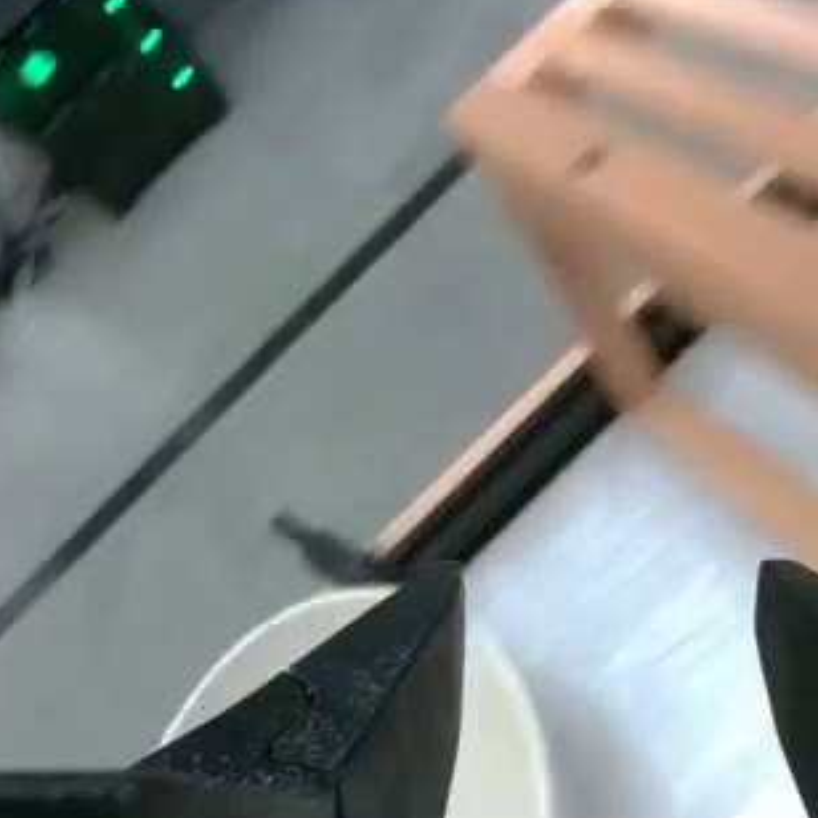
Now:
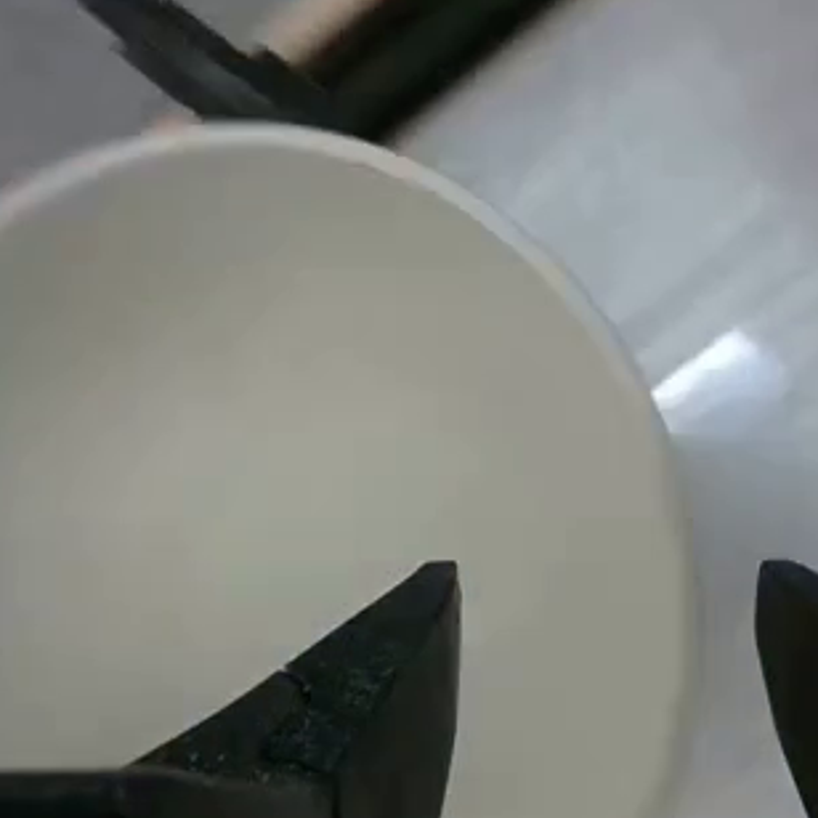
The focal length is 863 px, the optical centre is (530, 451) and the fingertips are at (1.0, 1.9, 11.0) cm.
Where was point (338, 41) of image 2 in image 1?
[412, 533]
